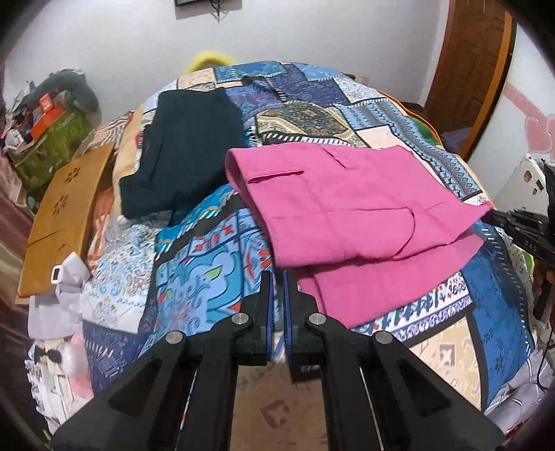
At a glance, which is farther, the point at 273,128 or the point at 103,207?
the point at 103,207

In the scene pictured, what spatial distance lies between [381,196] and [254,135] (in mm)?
265

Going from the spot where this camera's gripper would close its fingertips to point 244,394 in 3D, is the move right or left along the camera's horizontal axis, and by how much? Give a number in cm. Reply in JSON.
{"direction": "left", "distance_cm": 2.1}

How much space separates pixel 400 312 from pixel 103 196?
26.03 inches

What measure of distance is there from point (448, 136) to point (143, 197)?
2.005m

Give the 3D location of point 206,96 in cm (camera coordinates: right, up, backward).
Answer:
(-16.8, 29.9, -41.7)

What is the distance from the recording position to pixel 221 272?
0.173 m

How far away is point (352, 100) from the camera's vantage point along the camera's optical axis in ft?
1.716

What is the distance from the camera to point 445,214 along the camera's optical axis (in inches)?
6.66

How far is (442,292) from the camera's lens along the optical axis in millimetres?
126

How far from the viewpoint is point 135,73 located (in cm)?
90.6

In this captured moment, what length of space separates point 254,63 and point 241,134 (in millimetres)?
571

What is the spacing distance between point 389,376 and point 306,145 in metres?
0.210

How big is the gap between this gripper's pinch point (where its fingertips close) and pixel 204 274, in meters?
0.082

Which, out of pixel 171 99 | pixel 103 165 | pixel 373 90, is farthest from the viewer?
pixel 373 90

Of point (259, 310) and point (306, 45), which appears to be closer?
point (259, 310)

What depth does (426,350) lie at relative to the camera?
0.100 metres

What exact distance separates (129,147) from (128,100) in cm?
110.3

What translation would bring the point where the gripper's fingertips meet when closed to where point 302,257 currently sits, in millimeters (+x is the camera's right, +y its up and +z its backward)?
(16, 14, -4)

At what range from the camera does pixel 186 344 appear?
0.062 metres

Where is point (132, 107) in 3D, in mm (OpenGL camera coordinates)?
(-1049, 835, -1093)

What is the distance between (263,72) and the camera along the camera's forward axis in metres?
0.609

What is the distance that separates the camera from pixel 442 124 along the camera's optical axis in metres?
1.524

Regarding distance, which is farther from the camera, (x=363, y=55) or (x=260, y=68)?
(x=363, y=55)

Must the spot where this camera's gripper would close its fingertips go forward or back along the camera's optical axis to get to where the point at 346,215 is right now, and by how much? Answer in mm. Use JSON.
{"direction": "forward", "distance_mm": 27}

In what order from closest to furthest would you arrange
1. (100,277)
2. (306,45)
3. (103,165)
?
(100,277) → (103,165) → (306,45)

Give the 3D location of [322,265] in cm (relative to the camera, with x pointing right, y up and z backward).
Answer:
(3.0, -2.8, -14.0)
